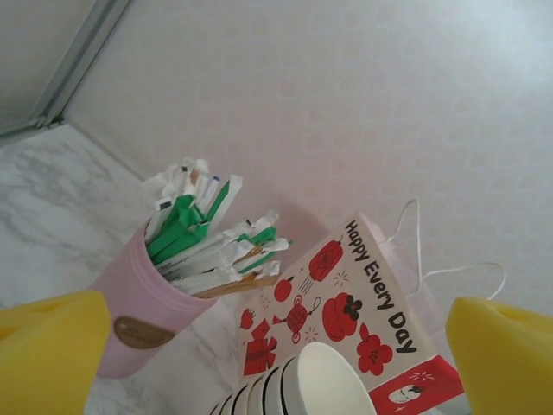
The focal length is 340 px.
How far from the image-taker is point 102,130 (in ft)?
2.044

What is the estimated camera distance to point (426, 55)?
1.701 feet

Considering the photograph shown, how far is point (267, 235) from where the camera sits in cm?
31.4

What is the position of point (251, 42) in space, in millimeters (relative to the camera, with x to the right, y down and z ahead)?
(-39, -260, 536)

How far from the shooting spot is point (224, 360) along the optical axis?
0.474m

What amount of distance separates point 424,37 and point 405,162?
19.8cm

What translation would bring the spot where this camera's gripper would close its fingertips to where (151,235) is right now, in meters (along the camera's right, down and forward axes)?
(-0.106, -0.005, 0.192)

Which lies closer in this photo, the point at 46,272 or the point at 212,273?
the point at 212,273

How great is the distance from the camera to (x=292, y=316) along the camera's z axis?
0.454 m

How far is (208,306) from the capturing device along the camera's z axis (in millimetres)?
317

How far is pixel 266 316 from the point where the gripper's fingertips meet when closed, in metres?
0.423

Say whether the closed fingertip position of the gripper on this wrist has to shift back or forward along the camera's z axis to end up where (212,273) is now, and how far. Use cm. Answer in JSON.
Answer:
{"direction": "forward", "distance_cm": 18.0}

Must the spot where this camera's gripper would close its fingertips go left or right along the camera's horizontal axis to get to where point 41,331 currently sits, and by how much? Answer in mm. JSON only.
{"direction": "left", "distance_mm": 50}

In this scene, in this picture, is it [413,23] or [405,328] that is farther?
[413,23]

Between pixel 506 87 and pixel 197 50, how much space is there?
49.7 centimetres

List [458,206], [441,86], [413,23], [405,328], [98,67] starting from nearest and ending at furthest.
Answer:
[405,328] < [413,23] < [441,86] < [98,67] < [458,206]

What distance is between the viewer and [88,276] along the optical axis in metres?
0.414

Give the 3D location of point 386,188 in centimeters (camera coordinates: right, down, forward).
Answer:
(20.5, -3.3, 62.1)

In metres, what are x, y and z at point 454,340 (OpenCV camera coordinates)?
(0.049, 0.037, 0.092)

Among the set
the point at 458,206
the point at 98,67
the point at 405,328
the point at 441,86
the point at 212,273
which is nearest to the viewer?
the point at 212,273

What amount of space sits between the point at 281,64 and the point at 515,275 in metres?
0.619

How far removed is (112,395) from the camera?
341 mm

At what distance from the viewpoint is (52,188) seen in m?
0.466

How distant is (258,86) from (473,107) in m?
0.353

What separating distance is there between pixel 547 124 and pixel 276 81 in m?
0.448

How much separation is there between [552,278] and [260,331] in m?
0.614
